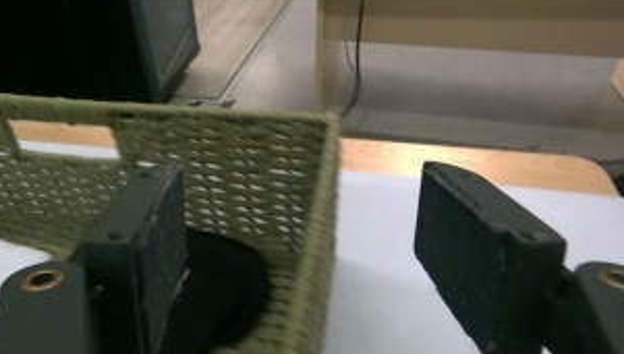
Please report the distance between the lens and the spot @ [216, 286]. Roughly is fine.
The range from the camera to the spot @ [216, 286] is 11 inches.
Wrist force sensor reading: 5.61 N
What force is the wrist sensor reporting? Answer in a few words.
5.61 N
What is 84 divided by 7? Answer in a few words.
It is 12
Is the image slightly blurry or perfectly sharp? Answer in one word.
Blurry
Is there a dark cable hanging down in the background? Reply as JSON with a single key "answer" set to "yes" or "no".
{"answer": "yes"}
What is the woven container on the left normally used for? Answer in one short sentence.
It is normally used for holding and storing small items.
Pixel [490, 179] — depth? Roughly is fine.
Along the camera's viewing axis, pixel [490, 179] is 17 inches out.
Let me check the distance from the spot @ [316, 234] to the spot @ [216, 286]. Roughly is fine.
Measured point to point, the spot @ [316, 234] and the spot @ [216, 286] are 5 inches apart.
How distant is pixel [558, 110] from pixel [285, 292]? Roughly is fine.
Measured in 3D, the distance from pixel [285, 292] to pixel [558, 110] is 70 inches.
